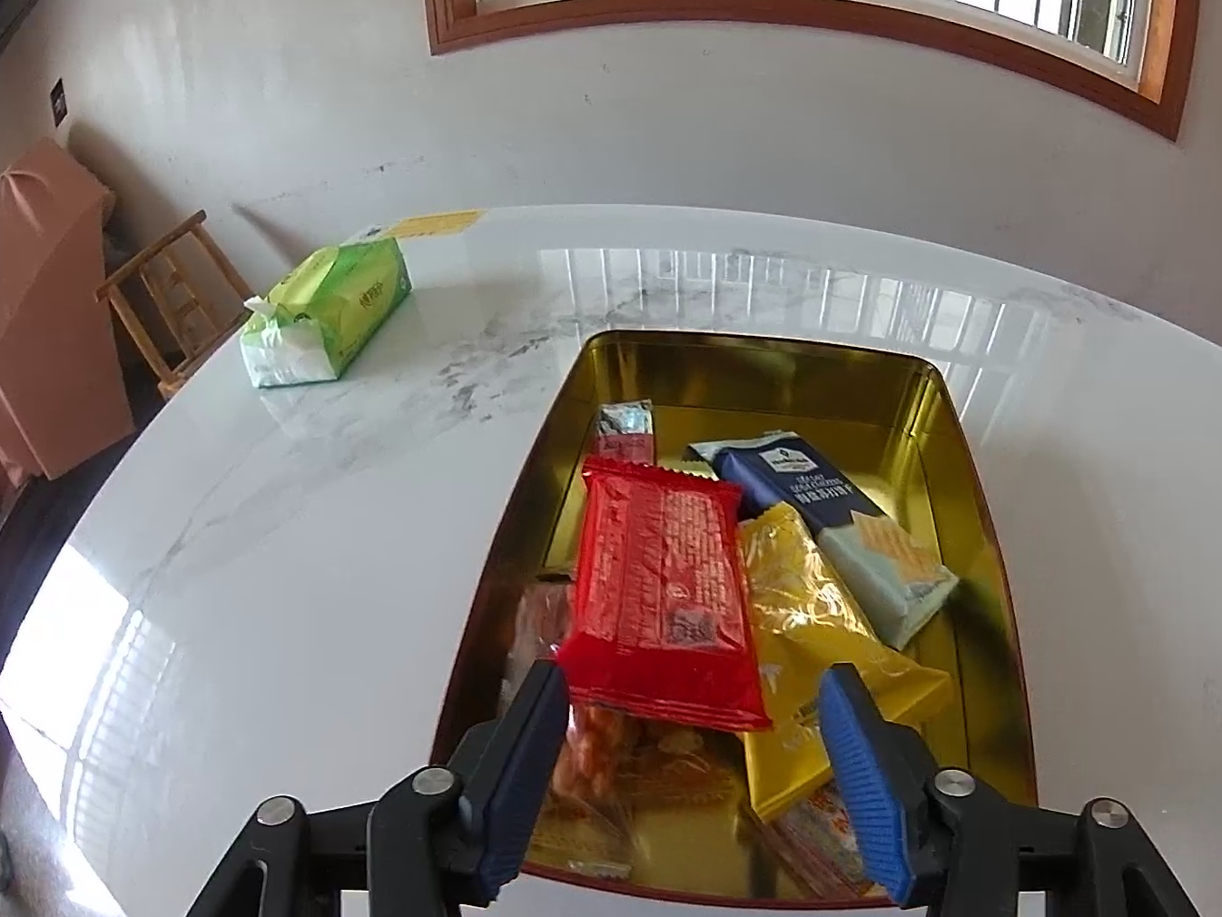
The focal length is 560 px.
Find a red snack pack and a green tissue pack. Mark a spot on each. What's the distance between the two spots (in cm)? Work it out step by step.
Red snack pack: pixel (661, 603), depth ≈ 15.4 cm
Green tissue pack: pixel (330, 312), depth ≈ 31.5 cm
Gap across the image ≈ 30.2 cm
Depth gap = 31.5 - 15.4 = 16.1 cm
Straight-line distance = √(gap across the image² + depth gap²) = √(30.2² + 16.1²) = 34.2 cm
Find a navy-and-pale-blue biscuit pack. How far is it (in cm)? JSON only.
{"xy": [832, 521], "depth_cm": 21.0}
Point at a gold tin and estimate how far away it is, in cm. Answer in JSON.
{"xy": [987, 548], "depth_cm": 18.4}
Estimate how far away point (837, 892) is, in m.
0.136
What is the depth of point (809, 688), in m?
0.156
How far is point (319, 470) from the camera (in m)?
0.278
